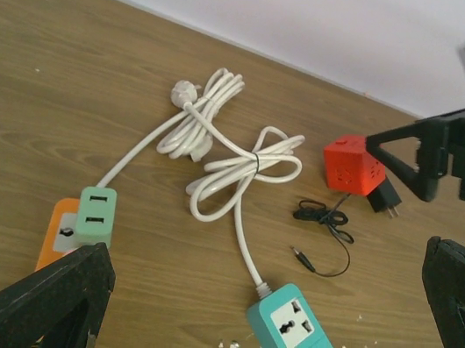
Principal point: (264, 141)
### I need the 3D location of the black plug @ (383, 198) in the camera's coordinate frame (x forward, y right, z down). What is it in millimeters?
(471, 163, 79)

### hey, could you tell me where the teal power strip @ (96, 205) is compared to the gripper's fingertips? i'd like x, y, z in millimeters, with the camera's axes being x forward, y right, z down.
(167, -129, 15)

